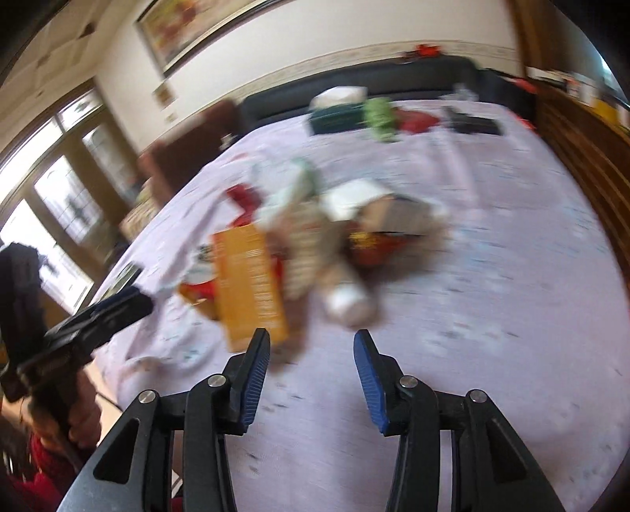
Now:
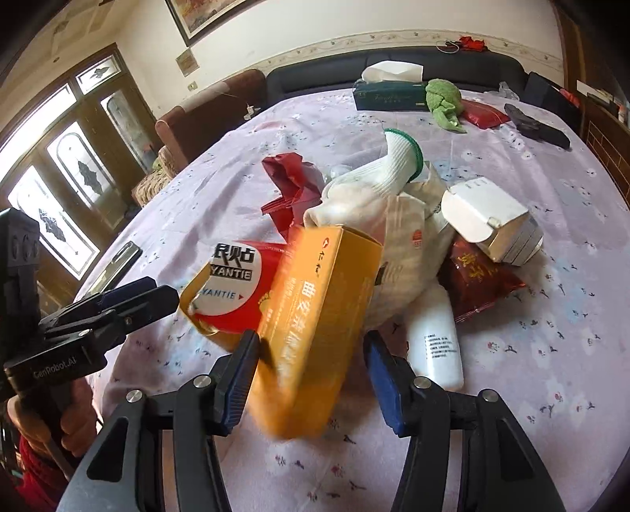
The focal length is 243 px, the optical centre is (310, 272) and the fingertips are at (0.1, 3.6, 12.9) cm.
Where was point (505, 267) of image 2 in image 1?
[389, 235]
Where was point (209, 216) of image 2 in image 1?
[195, 235]
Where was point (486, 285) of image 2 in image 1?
[379, 250]
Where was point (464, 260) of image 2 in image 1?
[361, 236]
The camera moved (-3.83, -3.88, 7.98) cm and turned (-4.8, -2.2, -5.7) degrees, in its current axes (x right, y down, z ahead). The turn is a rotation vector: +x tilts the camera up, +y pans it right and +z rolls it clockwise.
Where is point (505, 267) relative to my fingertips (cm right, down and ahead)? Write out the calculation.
Match in image 1: (389, 235)
Lens distortion: too large to triangulate
Estimated depth ≈ 11.0 cm
Right of the camera ≈ 11.7 cm
Down from the camera ≈ -0.3 cm
Offset = (right, down, depth) - fingertips = (11.7, -0.3, 11.0) - (0.1, 3.6, 12.9) = (11.6, -3.9, -1.9) cm
Would the fingertips close on that exact spot? no
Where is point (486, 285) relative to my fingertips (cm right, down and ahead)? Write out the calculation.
Match in image 1: (379, 250)
Lens distortion: too large to triangulate
Estimated depth ≈ 11.3 cm
Right of the camera ≈ 10.2 cm
Down from the camera ≈ 0.7 cm
Offset = (right, down, depth) - fingertips = (10.2, 0.7, 11.3) - (0.1, 3.6, 12.9) = (10.1, -2.9, -1.6) cm
Would the fingertips close on that exact spot? no
